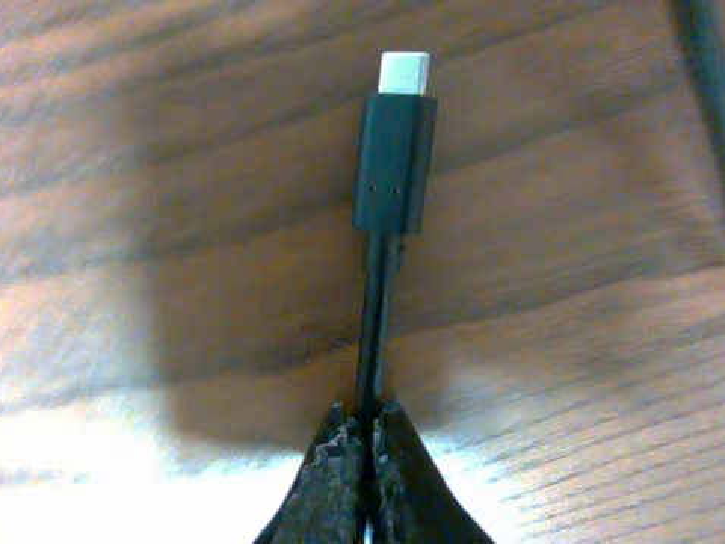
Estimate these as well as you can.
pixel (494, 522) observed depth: 10.6 cm
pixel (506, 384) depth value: 9.9 cm
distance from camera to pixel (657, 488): 10.7 cm
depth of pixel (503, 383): 9.9 cm
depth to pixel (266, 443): 9.8 cm
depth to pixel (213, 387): 9.5 cm
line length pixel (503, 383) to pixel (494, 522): 3.2 cm
